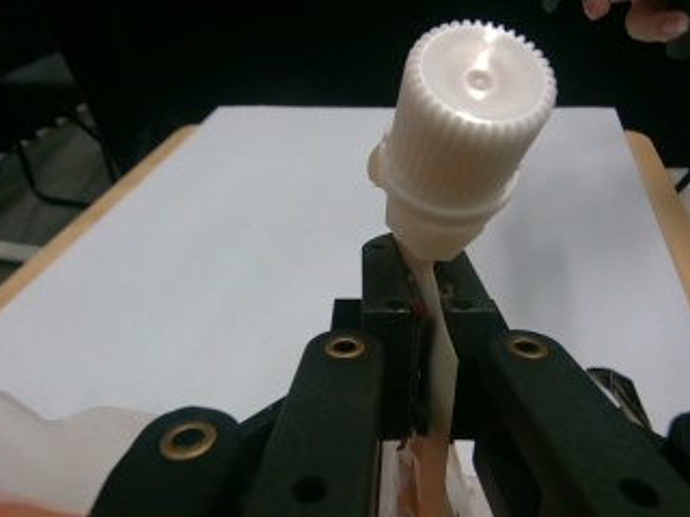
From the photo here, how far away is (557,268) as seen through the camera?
0.340 meters

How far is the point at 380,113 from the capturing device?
58.7 centimetres

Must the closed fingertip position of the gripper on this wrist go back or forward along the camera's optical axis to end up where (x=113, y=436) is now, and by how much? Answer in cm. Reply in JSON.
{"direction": "forward", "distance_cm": 11.9}

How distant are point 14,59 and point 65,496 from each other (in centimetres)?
251.9

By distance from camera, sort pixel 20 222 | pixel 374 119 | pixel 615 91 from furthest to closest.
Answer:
pixel 20 222
pixel 615 91
pixel 374 119

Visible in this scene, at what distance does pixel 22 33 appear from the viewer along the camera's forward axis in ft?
7.044

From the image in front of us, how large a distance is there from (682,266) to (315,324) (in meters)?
0.289

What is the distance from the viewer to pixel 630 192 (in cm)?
40.2

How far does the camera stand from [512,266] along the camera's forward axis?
34.9 cm

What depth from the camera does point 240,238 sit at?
16.37 inches

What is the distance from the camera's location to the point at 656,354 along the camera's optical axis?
0.273 m

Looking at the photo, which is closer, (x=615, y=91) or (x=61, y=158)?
(x=615, y=91)

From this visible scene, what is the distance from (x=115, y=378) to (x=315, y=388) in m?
0.292

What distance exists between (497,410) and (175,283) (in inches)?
13.59

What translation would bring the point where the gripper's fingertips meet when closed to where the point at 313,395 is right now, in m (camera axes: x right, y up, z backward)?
(-0.019, -0.011, 0.050)

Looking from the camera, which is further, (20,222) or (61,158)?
(61,158)

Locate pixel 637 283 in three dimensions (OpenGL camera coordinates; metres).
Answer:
(0.206, -0.017, -0.320)

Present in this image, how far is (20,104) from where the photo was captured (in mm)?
2192

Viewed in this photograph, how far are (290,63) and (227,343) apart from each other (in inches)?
43.60

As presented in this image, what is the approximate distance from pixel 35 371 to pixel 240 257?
16.1cm

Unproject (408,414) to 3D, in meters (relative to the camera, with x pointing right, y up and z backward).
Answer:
(0.011, -0.027, -0.080)

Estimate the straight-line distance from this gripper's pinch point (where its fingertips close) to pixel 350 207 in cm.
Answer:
32.4

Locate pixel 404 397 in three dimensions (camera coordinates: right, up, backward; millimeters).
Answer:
(10, -24, -79)

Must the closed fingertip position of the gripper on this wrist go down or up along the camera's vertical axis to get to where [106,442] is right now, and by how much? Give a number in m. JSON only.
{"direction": "down", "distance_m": 0.083}

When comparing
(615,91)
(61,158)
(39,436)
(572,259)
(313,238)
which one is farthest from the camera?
(61,158)

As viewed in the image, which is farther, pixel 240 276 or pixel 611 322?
pixel 240 276

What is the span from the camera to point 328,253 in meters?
0.384
